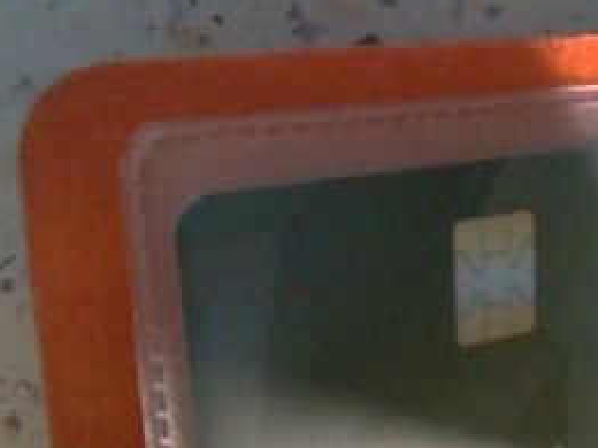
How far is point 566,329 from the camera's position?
0.08 meters

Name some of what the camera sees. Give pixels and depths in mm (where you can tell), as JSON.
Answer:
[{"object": "card holder", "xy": [83, 371]}, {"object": "dark credit card", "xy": [431, 302], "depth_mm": 75}]

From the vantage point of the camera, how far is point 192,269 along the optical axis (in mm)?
70

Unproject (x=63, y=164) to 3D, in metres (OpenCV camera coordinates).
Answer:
(-0.018, -0.004, 0.069)

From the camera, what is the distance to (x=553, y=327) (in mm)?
78

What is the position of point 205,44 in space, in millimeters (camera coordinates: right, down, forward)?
(-9, -18, 93)

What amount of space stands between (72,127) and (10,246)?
0.03 m

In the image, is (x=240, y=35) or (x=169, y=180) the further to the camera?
(x=240, y=35)

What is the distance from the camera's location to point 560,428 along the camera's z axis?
80mm

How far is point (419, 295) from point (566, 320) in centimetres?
1.5

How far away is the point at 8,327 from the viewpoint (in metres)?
0.10

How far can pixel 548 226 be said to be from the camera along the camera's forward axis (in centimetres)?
7.7

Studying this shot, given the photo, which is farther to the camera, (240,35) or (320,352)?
(240,35)

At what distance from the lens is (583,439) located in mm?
81

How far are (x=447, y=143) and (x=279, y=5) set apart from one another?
0.03 m

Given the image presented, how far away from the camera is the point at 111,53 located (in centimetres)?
9.3
